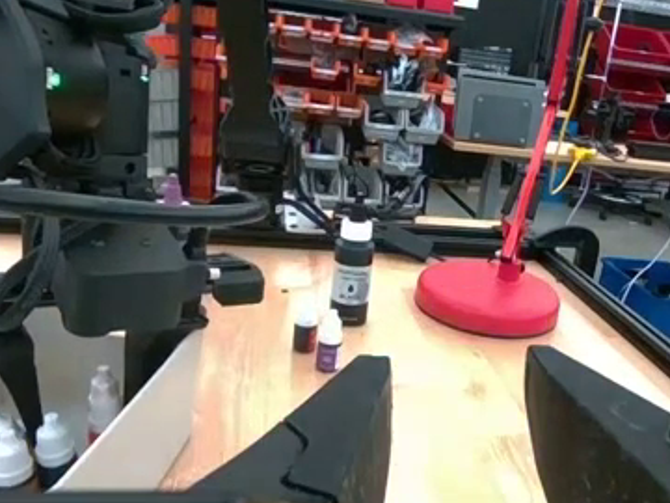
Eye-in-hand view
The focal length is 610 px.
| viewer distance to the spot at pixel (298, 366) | 47.0cm. |
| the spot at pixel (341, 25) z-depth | 227.0cm. |
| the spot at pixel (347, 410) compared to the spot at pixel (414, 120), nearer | The spot at pixel (347, 410). |
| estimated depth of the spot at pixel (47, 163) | 26.4cm. |
